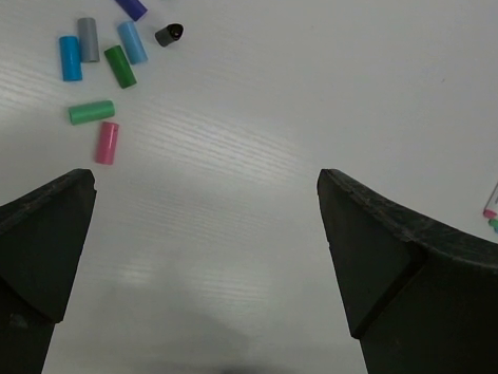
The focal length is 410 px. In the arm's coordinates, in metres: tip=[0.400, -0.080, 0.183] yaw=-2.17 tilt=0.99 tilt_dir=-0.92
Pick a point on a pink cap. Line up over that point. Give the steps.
Pink cap: at (109, 128)
Spot straight below the gripper: (115, 161)
Offset right in the image ≈ -0.005 m
Offset up in the image ≈ 0.023 m
Image right, in the arm's axes = (cos(yaw), sin(yaw)) = (cos(-2.17), sin(-2.17)) = (-0.564, -0.826)
Image up, in the arm's axes = (-sin(yaw), cos(yaw)) = (0.826, -0.564)
Move = offset right · image right + offset up · image up = -0.005 · (-0.564, -0.826) + 0.023 · (0.826, -0.564) = (0.022, -0.009) m
Target = tip + move = (0.400, -0.080) + (0.022, -0.009) = (0.422, -0.089) m
Length of the move = √(0.022² + (-0.009)²) = 0.024 m
Lined up already (within 0.02 m)? 0.024 ≥ 0.02, so no
